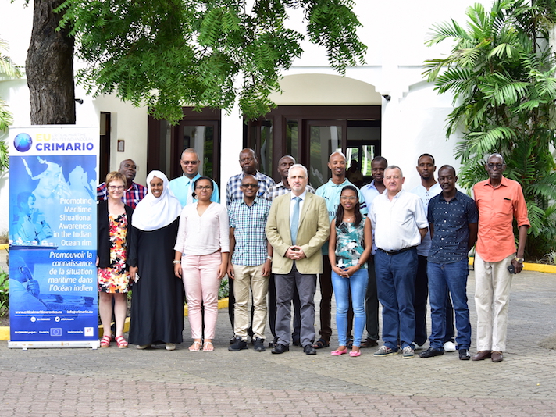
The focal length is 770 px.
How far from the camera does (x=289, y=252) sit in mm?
7939

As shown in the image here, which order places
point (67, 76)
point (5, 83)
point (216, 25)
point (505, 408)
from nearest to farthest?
point (505, 408) < point (216, 25) < point (67, 76) < point (5, 83)

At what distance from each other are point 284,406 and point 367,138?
13.8 m

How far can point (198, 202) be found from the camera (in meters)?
8.21

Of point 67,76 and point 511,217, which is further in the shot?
point 67,76

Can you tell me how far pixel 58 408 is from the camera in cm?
597

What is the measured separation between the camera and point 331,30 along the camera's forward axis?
830 cm

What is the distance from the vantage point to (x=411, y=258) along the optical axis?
7.76 m

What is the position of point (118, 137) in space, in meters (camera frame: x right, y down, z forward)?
(-3.96, -1.77, 19.12)

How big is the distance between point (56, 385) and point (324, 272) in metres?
3.06

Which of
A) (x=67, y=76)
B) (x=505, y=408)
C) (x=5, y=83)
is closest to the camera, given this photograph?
(x=505, y=408)

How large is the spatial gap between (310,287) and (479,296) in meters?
1.71

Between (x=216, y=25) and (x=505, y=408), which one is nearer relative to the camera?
(x=505, y=408)

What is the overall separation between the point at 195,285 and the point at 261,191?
4.30 feet

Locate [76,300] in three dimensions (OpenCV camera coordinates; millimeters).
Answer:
(-2163, 983, 8254)

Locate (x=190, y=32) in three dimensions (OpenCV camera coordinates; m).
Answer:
(-0.89, -1.79, 7.86)

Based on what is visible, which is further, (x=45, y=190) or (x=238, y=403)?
(x=45, y=190)

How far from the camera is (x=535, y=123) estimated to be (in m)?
14.5

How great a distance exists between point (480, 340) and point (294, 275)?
2.00 m

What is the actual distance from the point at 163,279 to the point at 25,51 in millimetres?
11610

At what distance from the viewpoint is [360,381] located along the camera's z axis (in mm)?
6909

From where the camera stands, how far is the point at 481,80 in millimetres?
14214

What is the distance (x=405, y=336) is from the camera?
789 centimetres
